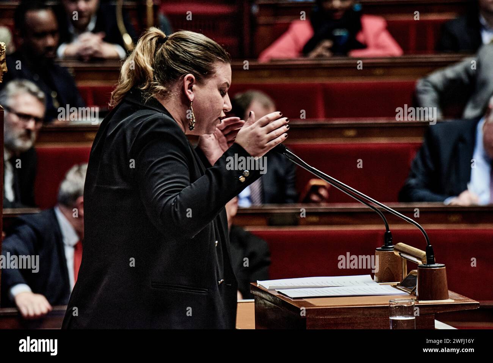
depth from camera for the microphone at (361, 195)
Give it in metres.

2.377 m

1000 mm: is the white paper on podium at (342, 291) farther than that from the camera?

yes

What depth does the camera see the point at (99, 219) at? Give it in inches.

89.1 in

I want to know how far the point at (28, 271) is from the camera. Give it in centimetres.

356.1 cm

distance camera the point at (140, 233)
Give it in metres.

2.238 m

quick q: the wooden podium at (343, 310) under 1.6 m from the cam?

no

